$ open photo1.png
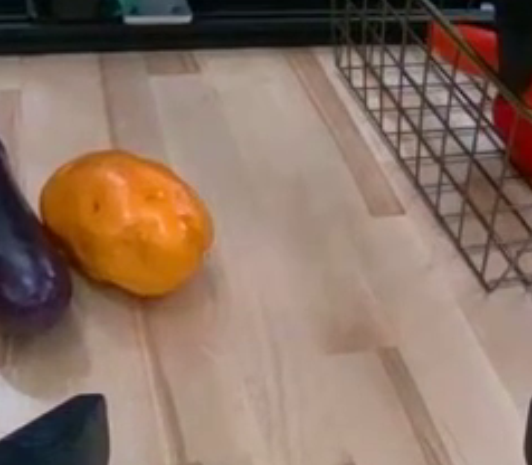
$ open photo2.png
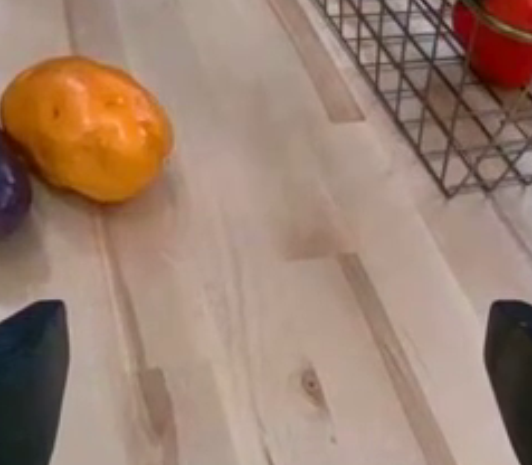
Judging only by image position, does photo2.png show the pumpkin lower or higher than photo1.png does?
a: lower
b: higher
b
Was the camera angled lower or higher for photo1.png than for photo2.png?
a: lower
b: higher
b
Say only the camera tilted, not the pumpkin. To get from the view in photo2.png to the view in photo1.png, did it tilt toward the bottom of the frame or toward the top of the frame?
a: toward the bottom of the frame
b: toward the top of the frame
b
